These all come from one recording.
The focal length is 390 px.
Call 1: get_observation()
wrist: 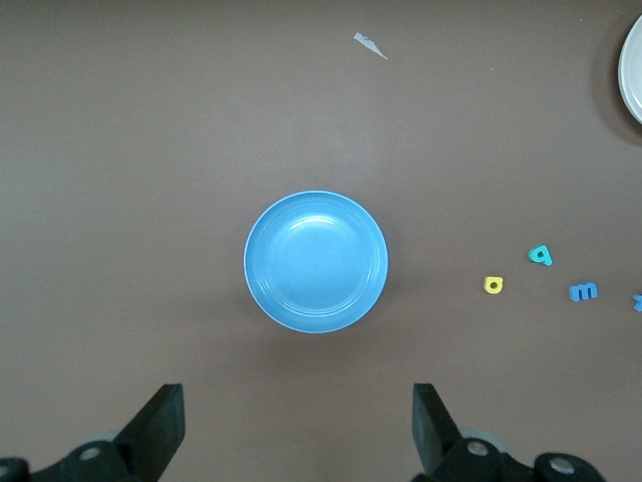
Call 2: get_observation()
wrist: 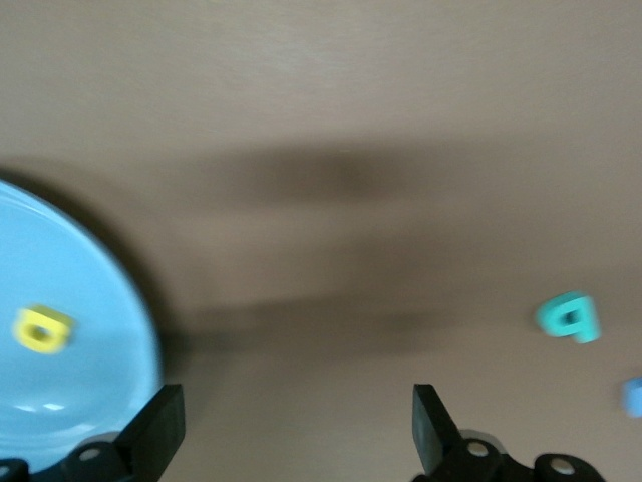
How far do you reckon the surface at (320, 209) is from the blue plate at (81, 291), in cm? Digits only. 13.8
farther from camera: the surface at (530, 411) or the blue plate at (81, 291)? surface at (530, 411)
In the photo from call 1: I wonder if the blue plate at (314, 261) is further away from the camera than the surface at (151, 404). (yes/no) Yes
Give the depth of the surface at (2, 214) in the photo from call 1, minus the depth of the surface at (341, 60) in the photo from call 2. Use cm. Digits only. 36.0
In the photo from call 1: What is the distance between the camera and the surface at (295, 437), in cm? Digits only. 58.1
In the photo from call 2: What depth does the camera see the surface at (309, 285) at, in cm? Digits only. 21.6
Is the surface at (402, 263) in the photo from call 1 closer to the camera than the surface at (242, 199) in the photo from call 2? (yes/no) No
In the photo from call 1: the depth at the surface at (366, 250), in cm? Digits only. 54.9
